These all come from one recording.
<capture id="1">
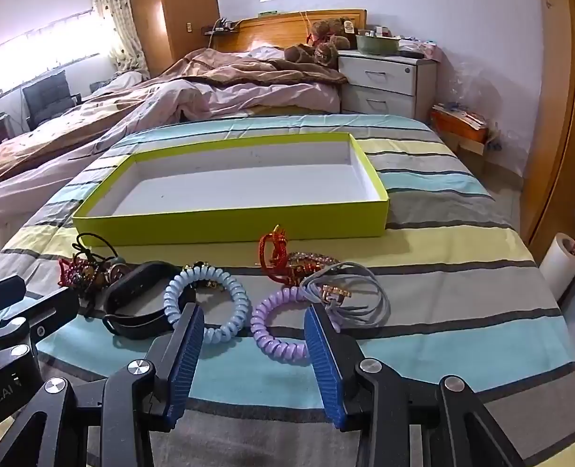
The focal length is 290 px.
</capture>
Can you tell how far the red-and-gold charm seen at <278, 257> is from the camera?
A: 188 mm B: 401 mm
A: 188 mm
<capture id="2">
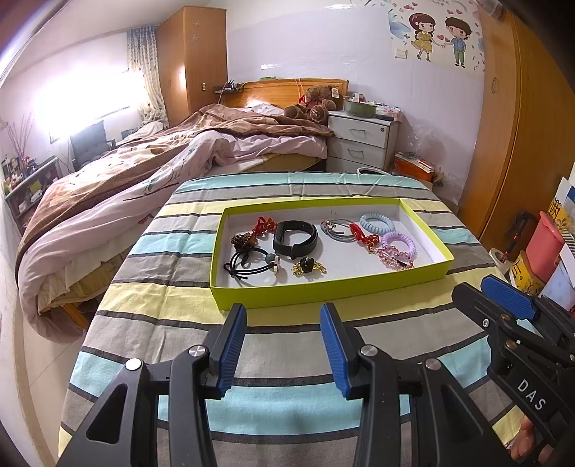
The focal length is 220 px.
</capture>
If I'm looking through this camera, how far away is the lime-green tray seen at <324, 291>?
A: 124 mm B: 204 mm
B: 204 mm
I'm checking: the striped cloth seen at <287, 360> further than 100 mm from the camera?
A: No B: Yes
B: Yes
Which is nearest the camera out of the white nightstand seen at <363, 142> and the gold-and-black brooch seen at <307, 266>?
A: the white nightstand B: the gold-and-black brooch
B: the gold-and-black brooch
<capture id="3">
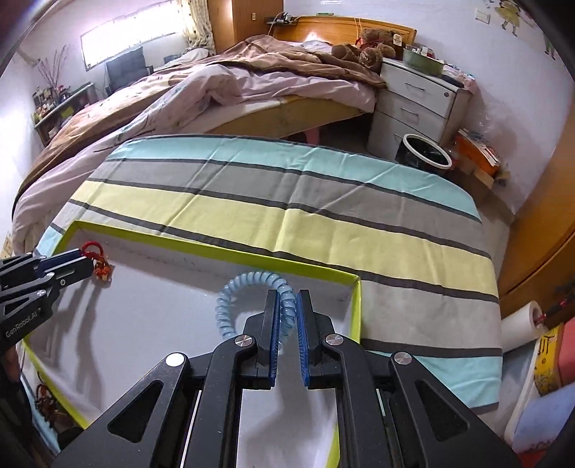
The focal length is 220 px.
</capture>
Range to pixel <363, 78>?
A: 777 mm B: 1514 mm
A: 777 mm
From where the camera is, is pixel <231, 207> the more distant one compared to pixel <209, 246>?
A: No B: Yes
B: Yes
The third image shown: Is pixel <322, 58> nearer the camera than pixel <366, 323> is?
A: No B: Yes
A: No
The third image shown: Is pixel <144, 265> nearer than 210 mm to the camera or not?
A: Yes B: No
A: Yes
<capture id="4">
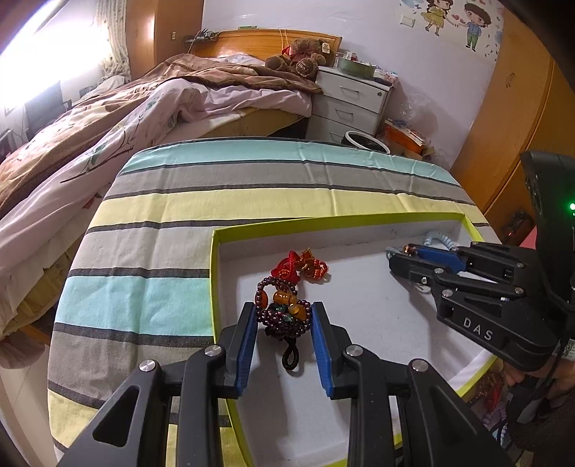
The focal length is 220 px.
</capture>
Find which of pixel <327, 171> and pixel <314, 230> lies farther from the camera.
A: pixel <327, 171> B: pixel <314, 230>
A: pixel <327, 171>
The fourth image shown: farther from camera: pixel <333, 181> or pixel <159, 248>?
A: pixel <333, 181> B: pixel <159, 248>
A: pixel <333, 181>
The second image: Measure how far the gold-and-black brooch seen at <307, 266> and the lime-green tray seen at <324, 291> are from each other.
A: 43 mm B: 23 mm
A: 43 mm
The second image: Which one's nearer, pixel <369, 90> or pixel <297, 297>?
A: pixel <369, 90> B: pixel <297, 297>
B: pixel <297, 297>
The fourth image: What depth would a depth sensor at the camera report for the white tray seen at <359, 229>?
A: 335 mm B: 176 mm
B: 176 mm
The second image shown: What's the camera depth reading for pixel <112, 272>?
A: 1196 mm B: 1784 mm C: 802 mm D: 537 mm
D: 537 mm
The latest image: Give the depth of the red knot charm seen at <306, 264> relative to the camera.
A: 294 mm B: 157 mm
B: 157 mm
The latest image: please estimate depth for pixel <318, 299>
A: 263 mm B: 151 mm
B: 151 mm
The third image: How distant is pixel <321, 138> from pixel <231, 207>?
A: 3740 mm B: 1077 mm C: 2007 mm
B: 1077 mm
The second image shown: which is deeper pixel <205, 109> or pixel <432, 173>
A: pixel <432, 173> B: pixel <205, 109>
B: pixel <205, 109>
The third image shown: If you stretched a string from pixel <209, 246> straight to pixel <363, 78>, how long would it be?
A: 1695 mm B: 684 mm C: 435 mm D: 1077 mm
D: 1077 mm
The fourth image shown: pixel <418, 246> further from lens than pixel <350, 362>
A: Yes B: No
A: Yes
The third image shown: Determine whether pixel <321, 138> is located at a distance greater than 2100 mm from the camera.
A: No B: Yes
A: No
